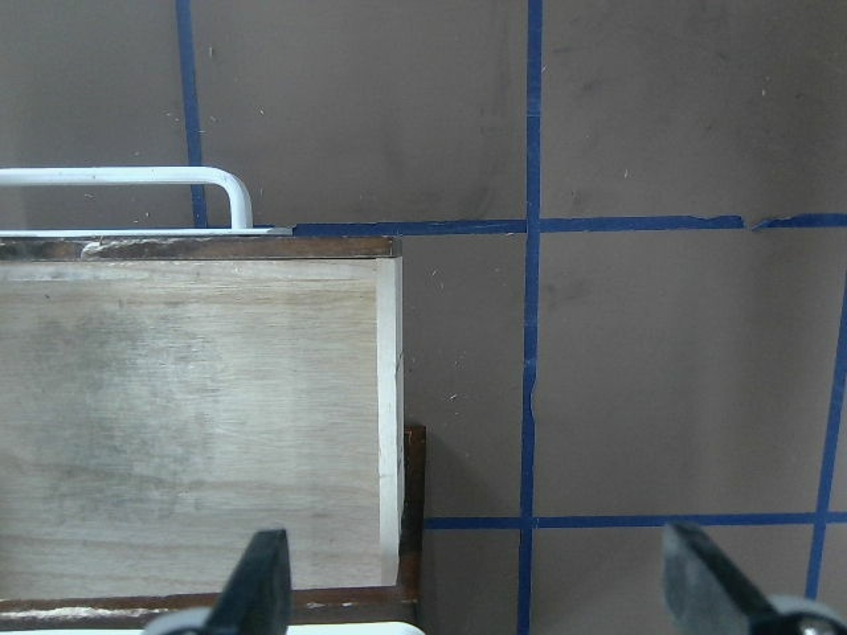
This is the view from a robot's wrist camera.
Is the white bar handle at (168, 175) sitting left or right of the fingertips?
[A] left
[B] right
[A] left
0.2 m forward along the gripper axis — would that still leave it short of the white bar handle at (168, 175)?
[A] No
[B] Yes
[B] Yes
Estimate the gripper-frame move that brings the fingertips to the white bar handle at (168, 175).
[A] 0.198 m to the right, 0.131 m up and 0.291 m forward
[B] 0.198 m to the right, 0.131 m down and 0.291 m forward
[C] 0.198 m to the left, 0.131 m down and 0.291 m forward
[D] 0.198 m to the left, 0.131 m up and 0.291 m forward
[D] 0.198 m to the left, 0.131 m up and 0.291 m forward
